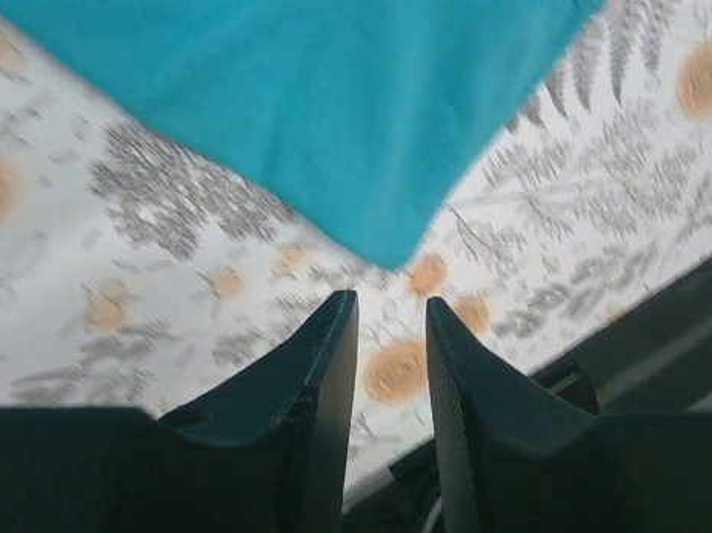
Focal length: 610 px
<question>What depth would a depth sensor at the camera report for the surface at (454, 384)? (Unit: centimeters) No need to be exact. Answer in JSON.</question>
<answer>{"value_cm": 9}</answer>
<question>Give me the depth of the surface at (569, 59). (Unit: centimeters) No need to be exact. Answer in JSON.</question>
<answer>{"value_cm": 26}</answer>
<question>Verify: the surface at (128, 235) has smaller depth from the camera than the surface at (526, 358). Answer in JSON.</question>
<answer>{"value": true}</answer>
